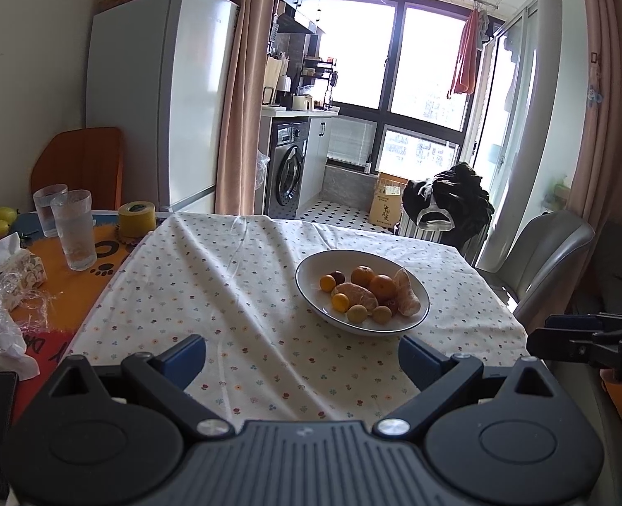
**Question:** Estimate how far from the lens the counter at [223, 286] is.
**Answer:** 1.4 ft.

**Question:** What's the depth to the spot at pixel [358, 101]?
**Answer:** 9.1 ft.

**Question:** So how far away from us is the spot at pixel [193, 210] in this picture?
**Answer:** 4.0 ft.

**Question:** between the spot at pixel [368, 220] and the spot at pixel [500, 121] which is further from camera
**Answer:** The spot at pixel [368, 220].

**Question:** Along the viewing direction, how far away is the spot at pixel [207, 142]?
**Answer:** 3.9 ft.

